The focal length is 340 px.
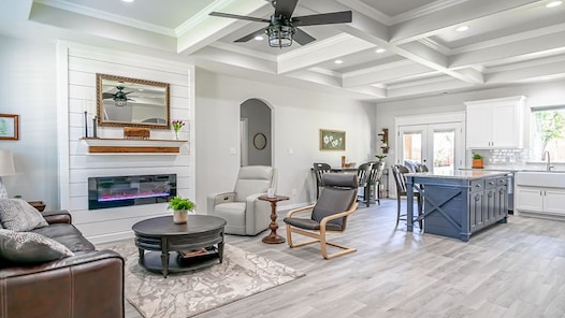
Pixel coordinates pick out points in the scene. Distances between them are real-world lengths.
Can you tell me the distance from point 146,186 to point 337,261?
10.2 ft

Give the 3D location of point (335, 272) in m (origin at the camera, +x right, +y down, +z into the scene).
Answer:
(0.56, 1.20, 3.56)

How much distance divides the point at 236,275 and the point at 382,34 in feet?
11.4

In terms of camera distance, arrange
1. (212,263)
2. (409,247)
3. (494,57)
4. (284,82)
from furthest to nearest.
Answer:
(284,82) → (494,57) → (409,247) → (212,263)

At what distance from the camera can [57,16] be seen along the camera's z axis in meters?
3.91

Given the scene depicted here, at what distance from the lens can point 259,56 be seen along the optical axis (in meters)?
5.94

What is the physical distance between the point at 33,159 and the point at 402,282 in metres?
4.75

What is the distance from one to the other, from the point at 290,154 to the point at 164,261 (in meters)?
4.63

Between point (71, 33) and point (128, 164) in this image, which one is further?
point (128, 164)

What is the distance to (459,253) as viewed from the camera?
4.23 metres

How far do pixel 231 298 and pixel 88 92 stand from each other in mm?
3540

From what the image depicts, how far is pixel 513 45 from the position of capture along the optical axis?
16.9ft

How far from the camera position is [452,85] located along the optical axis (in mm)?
7386

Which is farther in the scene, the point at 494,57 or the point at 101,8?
the point at 494,57

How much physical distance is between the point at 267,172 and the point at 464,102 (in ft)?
17.2

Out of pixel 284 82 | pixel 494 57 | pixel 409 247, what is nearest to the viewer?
pixel 409 247

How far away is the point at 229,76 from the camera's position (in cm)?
644

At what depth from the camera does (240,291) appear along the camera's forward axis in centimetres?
302

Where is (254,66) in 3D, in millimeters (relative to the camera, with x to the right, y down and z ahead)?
(-499, -1626, 5894)

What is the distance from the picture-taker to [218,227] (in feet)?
11.8

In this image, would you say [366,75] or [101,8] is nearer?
[101,8]

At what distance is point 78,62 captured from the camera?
14.9 ft

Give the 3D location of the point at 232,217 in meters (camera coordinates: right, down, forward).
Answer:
(-0.75, 0.88, 5.01)
